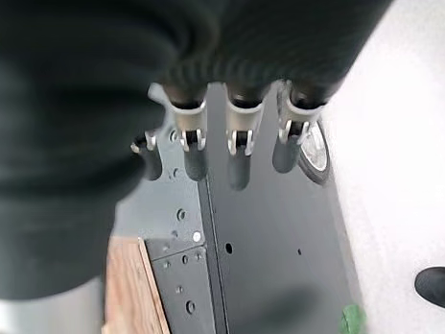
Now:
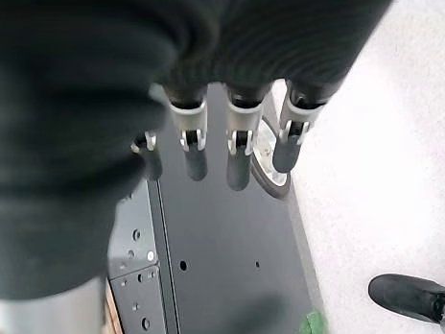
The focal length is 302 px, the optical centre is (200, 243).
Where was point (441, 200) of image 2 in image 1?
out of view
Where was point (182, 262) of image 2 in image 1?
[228, 245]
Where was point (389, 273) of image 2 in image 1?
[439, 265]
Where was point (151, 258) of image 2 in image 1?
[197, 239]
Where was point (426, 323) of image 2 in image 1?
out of view
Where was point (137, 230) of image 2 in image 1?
[182, 210]
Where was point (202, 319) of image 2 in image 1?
[248, 305]
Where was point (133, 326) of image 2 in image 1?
[176, 310]
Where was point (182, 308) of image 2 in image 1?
[229, 293]
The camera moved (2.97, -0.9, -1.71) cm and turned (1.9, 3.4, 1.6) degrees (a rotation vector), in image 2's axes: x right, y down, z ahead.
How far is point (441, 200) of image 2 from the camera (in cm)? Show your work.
In image 1: out of view, so can't triangulate
Estimated depth ≈ 51.4 cm
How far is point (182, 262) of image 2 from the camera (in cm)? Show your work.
In image 1: (228, 245)
Lens distortion: small
Corrected for the turn = (228, 245) rotated by (-1.9, -3.4, -1.6) degrees = (210, 254)
Disparity in x = 210 - 182 = 28 px
Pixels from centre = 210 - 200 = 10 px
Depth = (focal length · move right - pixels from centre · move ahead) / disparity = (302 · 2.97 - 10 · (-1.71)) / 28 = (896.94 - (-17.1)) / 28 = 914.04 / 28 = 32.6 cm
